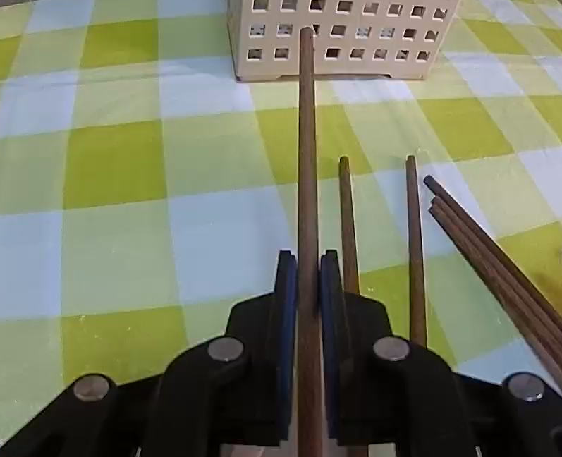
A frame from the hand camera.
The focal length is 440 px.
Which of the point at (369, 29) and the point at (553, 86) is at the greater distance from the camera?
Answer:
point at (553, 86)
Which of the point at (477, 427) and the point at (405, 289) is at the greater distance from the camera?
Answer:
point at (405, 289)
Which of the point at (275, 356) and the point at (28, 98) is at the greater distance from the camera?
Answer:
point at (28, 98)
